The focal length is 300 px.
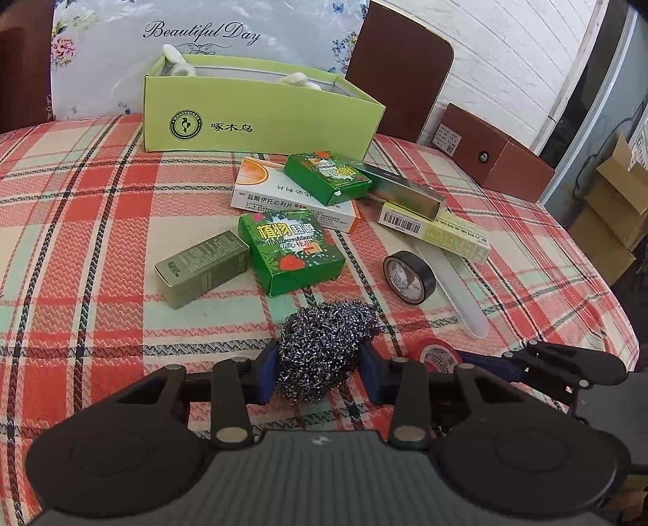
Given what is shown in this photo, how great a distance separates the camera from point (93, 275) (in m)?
0.17

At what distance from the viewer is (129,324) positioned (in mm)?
153

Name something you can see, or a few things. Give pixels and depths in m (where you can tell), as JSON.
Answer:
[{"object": "open lime-green cardboard box", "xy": [251, 117], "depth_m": 0.288}, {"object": "olive-green small box", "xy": [203, 267], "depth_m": 0.174}, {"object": "desk", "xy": [81, 227], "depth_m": 0.185}, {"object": "clear plastic tube", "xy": [458, 291]}, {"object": "barcode", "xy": [399, 220], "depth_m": 0.289}]

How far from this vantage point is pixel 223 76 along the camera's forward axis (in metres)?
0.36

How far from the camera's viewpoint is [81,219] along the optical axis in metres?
0.19

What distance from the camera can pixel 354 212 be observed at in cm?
27.0

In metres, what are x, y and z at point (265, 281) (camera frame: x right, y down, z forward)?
(-0.036, 0.005, 0.197)

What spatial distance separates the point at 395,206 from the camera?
0.952 feet

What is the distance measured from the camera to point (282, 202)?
0.25 m

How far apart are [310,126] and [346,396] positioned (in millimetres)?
289

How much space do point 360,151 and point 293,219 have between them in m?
0.20

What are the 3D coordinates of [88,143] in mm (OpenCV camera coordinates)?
(-278, -158, 258)

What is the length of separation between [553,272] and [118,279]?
22.71 inches

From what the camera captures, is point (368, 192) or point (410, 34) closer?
point (368, 192)

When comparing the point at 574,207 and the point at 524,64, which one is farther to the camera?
the point at 574,207

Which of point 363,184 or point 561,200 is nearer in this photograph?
point 363,184

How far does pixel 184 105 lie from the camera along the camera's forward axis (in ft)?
0.81

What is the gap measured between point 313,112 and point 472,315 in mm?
272
